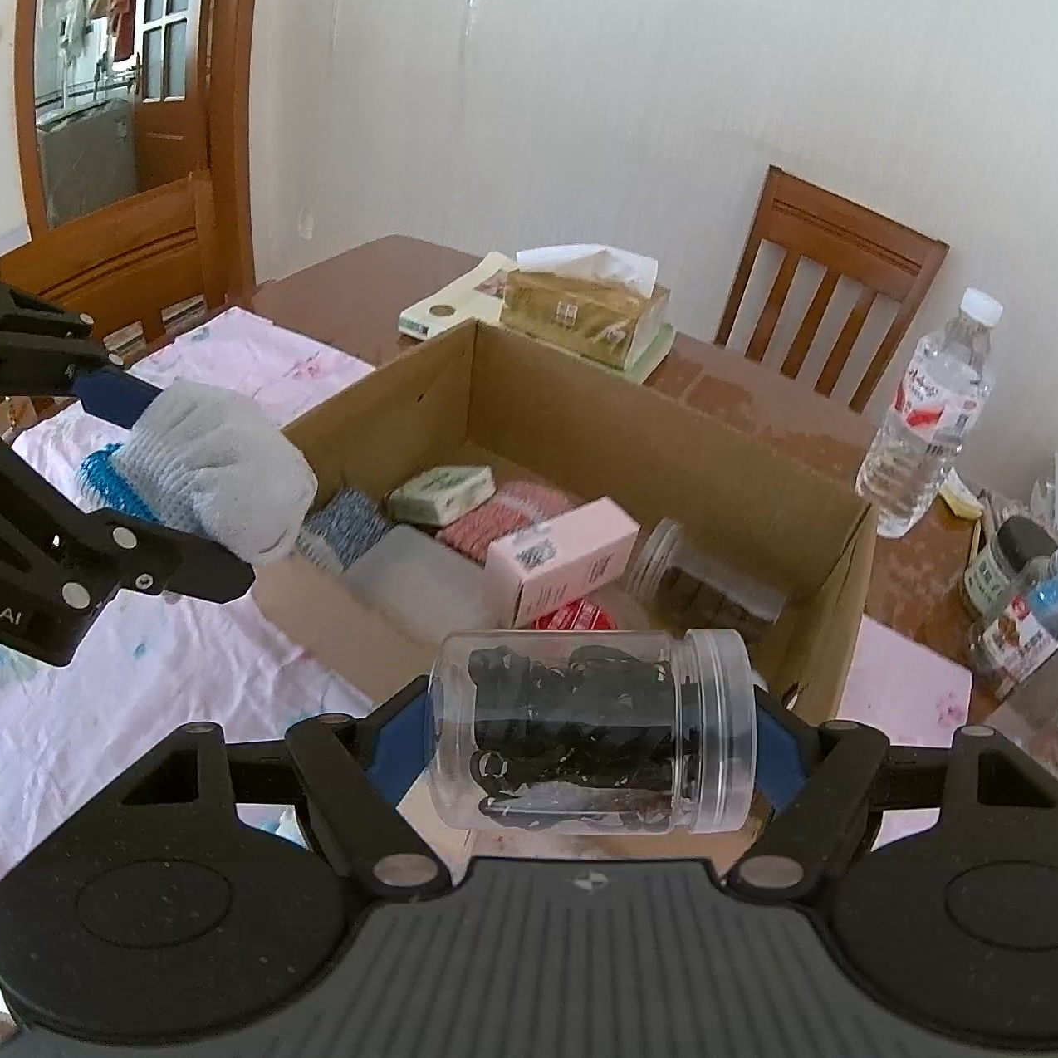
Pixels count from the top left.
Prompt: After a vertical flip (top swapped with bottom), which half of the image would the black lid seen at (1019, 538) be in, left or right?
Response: Right.

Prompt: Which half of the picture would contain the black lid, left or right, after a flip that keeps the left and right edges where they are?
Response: Right.

